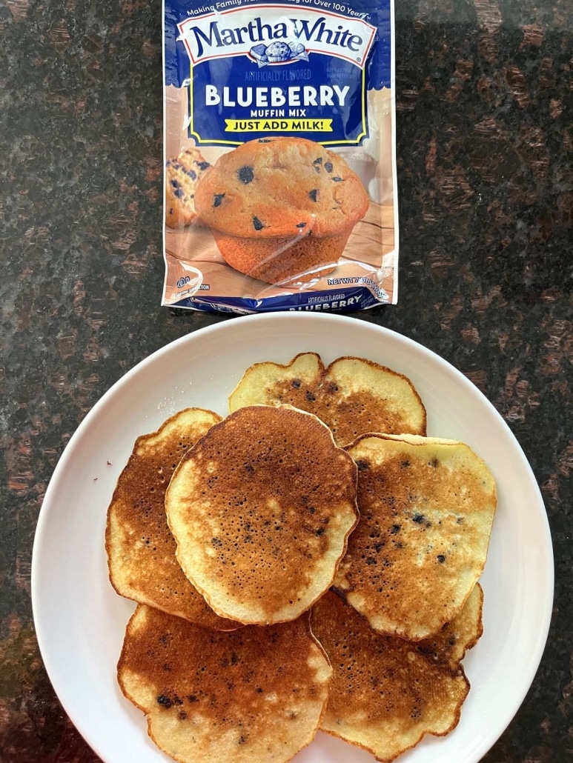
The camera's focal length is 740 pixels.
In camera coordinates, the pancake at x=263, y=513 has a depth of 385 mm.
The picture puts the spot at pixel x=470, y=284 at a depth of 439 mm.
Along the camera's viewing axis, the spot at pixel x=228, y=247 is 421 mm out.
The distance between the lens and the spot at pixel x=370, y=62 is 429 mm.
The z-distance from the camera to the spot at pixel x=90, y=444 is 412 mm.
